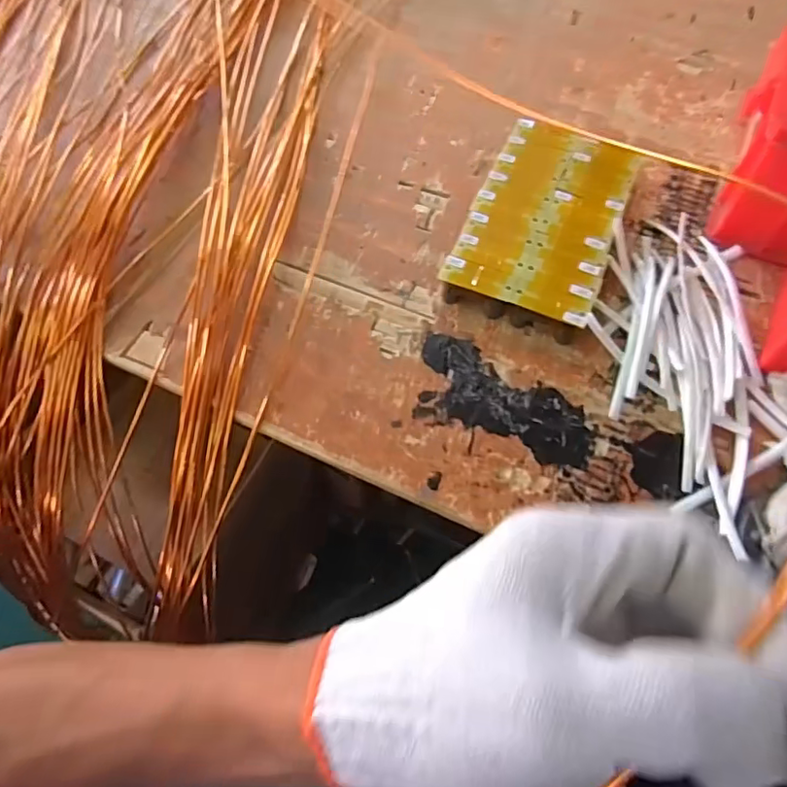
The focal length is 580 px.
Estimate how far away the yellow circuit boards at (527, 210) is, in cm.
61.3
